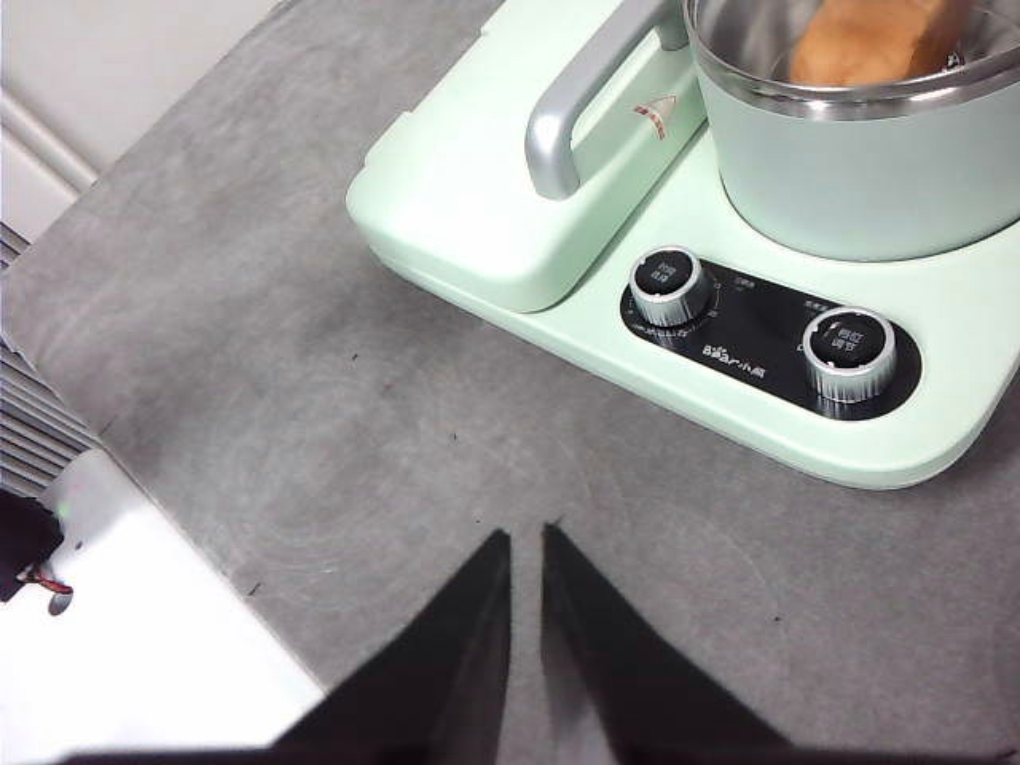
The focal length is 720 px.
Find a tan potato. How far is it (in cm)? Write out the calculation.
Pixel: (858, 40)
Opposite edges: (800, 43), (958, 43)
Apparent size = 958 - 800 = 158 px
Real size ≈ 6.0 cm
Distance from the camera = focal length * real size / apparent size = 720 * 6.0 / 158 = 27.3 cm
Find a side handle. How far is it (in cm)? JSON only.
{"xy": [585, 75], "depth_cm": 34.2}
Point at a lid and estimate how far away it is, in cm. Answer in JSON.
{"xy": [443, 203], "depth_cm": 39.6}
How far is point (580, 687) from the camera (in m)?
0.083
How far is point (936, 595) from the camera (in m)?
0.288
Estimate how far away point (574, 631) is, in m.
0.086
